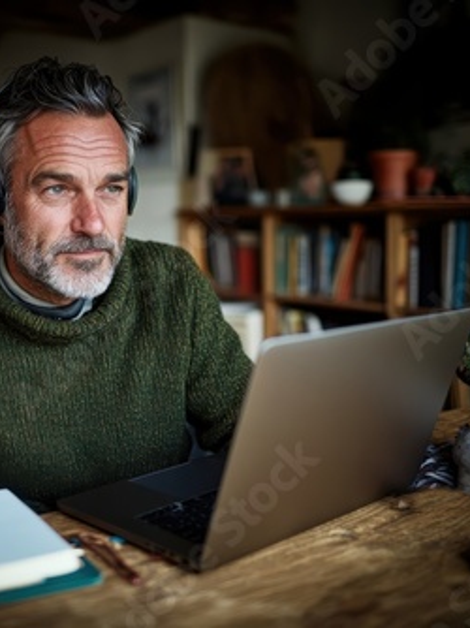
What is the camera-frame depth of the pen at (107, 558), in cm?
85.3
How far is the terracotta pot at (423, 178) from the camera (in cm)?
265.0
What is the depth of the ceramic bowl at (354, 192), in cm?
283.6
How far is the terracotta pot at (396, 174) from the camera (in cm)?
274.2
